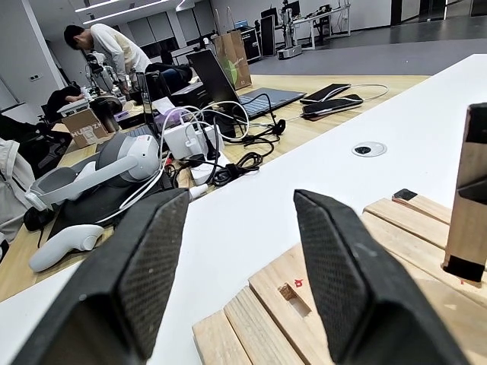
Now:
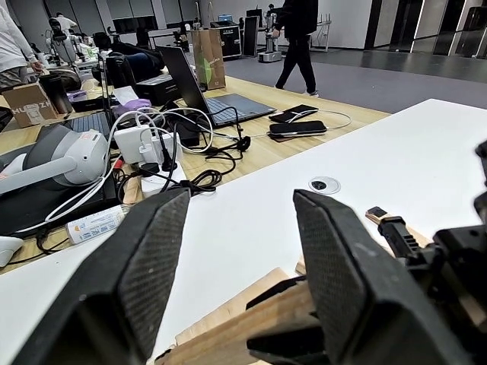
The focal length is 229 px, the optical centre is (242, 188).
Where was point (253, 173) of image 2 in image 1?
[292, 151]
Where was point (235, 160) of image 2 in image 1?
[273, 143]
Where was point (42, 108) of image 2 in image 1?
[95, 129]
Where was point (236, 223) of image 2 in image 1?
[283, 193]
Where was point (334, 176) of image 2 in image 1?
[378, 139]
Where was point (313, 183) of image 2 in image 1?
[356, 149]
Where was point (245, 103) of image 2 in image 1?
[274, 94]
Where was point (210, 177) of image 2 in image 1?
[252, 160]
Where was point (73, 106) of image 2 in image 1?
[119, 125]
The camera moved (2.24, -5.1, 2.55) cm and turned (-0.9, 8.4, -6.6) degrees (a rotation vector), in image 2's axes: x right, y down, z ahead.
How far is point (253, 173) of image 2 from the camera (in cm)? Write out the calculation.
Match in image 1: (292, 151)
Lens distortion: small
With the camera's turn undone = (292, 151) rotated by (0.9, -8.4, 6.6) degrees = (262, 152)
Shift in y = 152 − 173 = -21 px
Pixels from centre = 152 − 188 = -36 px
Depth = (focal length × move down − pixels from centre × move ahead) ÷ shift = (229 × (-5.1) − (-36) × 2.55) ÷ (-21) = (-1167.9 − (-91.8)) ÷ (-21) = -1076.1 ÷ (-21) = 51.2 cm
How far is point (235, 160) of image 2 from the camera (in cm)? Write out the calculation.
Match in image 1: (273, 143)
Lens distortion: small
With the camera's turn undone = (273, 143) rotated by (0.9, -8.4, 6.6) degrees = (244, 142)
Shift in y = 142 − 160 = -18 px
Pixels from centre = 142 − 188 = -46 px
Depth = (focal length × move down − pixels from centre × move ahead) ÷ shift = (229 × (-5.1) − (-46) × 2.55) ÷ (-18) = (-1167.9 − (-117.3)) ÷ (-18) = -1050.6 ÷ (-18) = 58.4 cm
